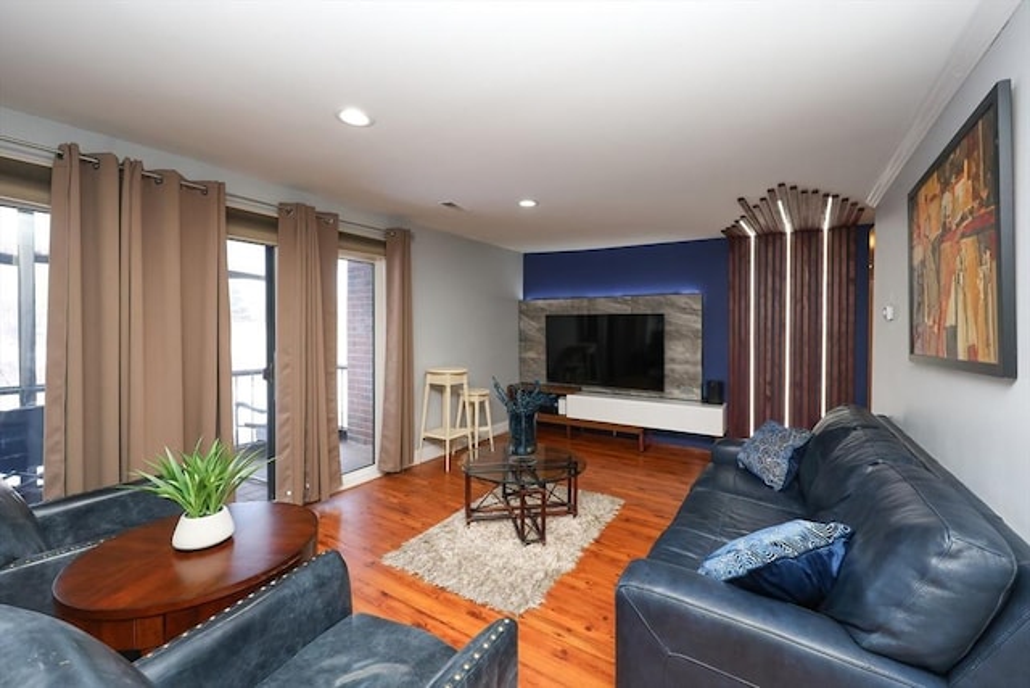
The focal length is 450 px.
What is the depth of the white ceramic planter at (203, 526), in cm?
149.5
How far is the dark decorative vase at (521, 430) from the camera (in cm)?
308.8
